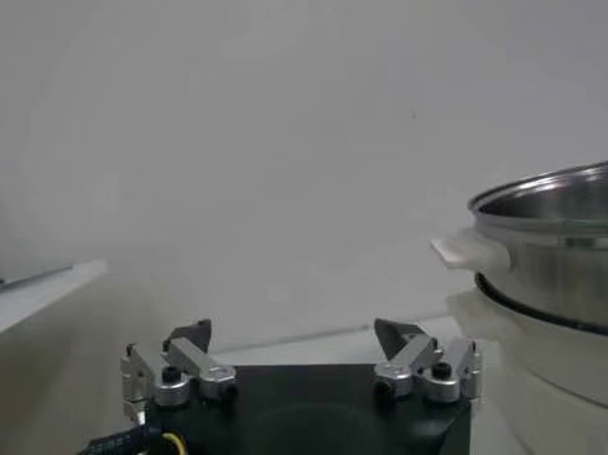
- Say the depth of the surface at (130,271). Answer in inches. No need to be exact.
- 27 in
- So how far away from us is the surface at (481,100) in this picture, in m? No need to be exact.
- 0.63 m
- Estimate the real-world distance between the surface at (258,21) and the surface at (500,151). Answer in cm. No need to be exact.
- 42 cm
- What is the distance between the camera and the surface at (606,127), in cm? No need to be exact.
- 63 cm
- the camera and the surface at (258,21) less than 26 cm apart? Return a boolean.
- False
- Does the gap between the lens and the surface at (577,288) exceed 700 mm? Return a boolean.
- False
